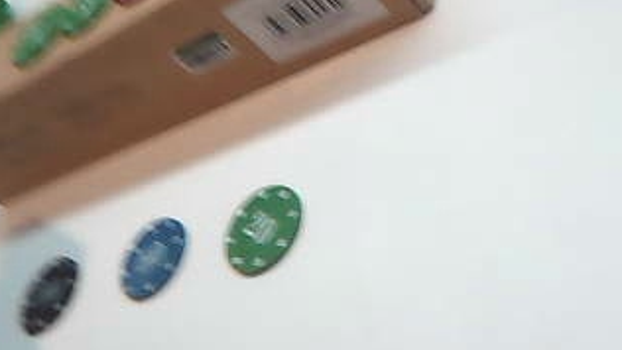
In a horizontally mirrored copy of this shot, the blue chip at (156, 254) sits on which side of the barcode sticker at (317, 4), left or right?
Right
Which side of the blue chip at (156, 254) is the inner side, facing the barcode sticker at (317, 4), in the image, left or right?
Right
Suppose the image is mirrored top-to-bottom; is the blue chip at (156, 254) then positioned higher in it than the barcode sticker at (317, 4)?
Yes
